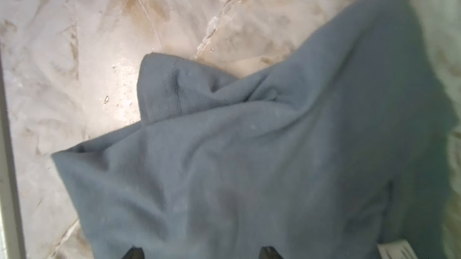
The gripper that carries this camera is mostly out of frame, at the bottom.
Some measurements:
Q1. By how much, and which way, is the rumpled grey t-shirt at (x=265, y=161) off to the side of the gripper? (Unit: cm)
A1. right 3.9 centimetres

Q2. What advance is still needed to bring the fingertips level with the rumpled grey t-shirt? (Unit: cm)
A2. 5.5 centimetres

